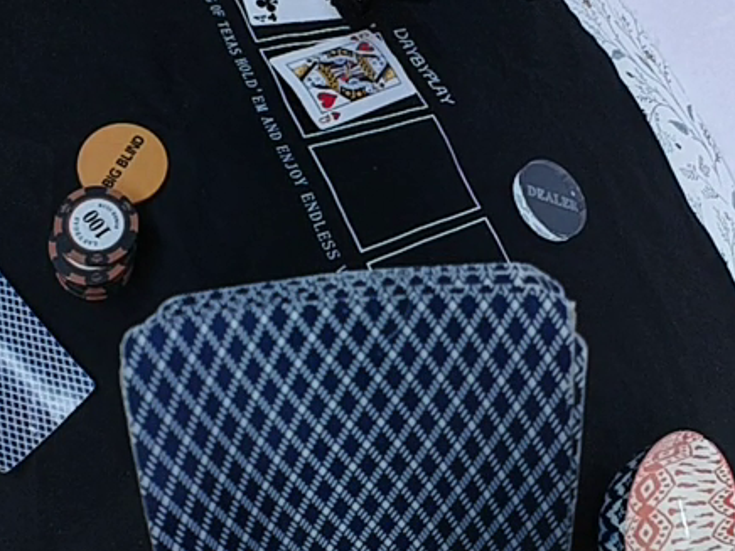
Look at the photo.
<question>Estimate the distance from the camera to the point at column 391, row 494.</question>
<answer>6.4cm</answer>
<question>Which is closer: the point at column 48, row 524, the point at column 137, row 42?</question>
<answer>the point at column 48, row 524</answer>
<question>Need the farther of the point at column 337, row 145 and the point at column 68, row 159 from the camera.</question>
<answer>the point at column 337, row 145</answer>
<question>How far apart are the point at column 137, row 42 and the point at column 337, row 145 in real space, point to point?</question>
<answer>13.9cm</answer>
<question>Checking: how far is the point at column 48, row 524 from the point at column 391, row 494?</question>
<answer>22.0cm</answer>
